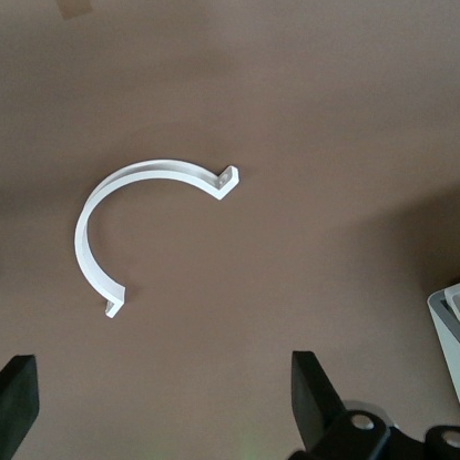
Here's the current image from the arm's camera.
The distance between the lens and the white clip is 383 millimeters.
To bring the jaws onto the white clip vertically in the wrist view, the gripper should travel 69 millimeters up.
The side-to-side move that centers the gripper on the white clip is 16 millimeters to the left.
